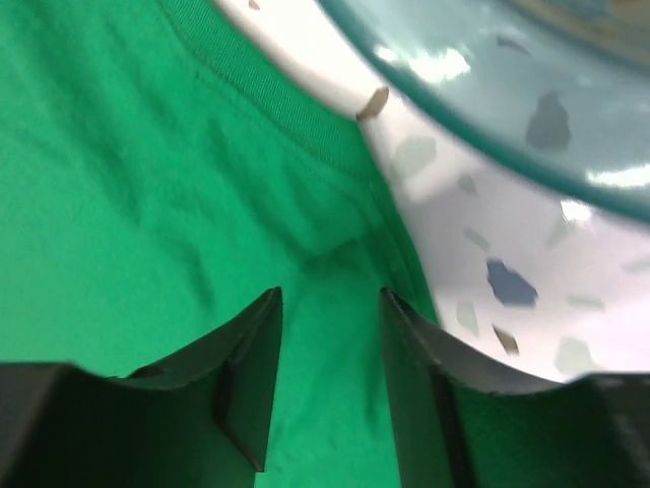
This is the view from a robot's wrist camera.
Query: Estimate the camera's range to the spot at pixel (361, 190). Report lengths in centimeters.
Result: About 14.6 cm from the camera.
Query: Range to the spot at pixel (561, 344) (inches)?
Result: Close to 5.5 in.
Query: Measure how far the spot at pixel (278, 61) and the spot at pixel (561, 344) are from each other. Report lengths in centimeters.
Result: ~14.1 cm
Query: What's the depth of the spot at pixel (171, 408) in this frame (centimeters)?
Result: It's roughly 5.0 cm from the lens.
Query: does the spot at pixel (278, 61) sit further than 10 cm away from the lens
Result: Yes
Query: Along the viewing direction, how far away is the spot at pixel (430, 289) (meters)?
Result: Depth: 0.152 m.
